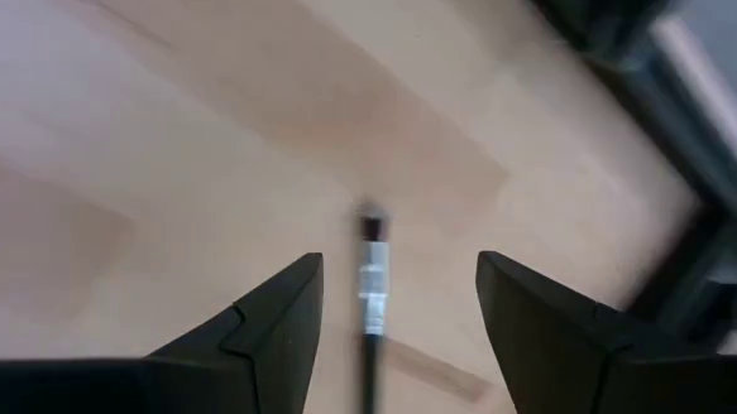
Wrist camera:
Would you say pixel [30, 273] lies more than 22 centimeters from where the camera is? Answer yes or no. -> no
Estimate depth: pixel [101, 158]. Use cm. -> 12.9
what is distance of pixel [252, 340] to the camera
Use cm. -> 6.3
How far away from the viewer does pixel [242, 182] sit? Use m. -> 0.145
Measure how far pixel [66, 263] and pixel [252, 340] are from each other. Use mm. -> 108
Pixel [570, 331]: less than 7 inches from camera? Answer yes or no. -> yes
